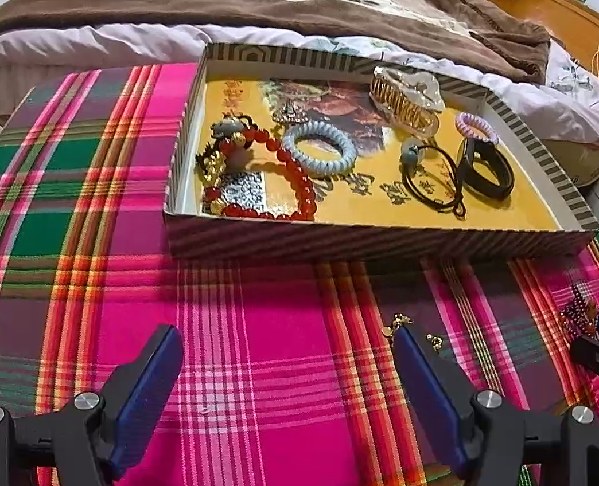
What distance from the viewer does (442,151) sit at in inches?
10.81

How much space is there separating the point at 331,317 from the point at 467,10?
5.454ft

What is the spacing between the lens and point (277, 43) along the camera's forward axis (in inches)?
21.10

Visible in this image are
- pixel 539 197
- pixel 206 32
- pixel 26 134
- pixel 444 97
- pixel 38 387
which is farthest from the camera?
pixel 206 32

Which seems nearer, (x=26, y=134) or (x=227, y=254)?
(x=227, y=254)

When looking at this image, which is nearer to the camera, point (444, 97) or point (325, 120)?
point (325, 120)

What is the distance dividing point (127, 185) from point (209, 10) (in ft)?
1.85

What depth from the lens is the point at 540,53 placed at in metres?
0.90

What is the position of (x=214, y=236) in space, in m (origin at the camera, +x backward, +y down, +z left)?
(-0.163, -0.003, 0.040)

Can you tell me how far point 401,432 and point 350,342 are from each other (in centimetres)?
5.1

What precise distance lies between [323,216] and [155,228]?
99 millimetres

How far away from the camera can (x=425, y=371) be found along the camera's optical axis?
0.09 metres

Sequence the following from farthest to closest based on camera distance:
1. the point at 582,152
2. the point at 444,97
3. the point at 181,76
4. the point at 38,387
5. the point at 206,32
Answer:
the point at 582,152, the point at 206,32, the point at 444,97, the point at 181,76, the point at 38,387

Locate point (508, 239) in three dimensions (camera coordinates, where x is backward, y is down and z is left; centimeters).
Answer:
(-19.5, -0.1, -13.2)

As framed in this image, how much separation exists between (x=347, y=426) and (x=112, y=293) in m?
0.13

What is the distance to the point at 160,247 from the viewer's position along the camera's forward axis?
0.18 metres

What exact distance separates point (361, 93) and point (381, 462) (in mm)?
316

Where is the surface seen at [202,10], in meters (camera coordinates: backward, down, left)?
(-0.566, -0.459, 0.188)

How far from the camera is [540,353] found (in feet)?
0.58

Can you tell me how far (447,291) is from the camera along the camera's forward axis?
0.20 metres

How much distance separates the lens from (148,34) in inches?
19.32

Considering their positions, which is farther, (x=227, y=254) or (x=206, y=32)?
(x=206, y=32)

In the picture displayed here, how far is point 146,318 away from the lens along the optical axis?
0.505 feet
